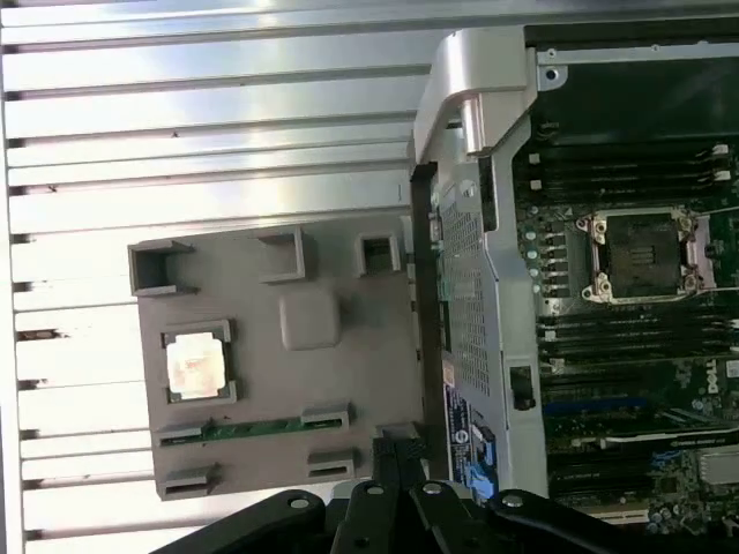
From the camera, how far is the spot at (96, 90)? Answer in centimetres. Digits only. 37
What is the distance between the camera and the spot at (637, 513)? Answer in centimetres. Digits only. 36
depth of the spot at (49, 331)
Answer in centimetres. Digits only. 37
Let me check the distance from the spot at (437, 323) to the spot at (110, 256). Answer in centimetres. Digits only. 27
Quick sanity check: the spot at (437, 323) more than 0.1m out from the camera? Yep.
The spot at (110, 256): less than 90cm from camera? Yep.
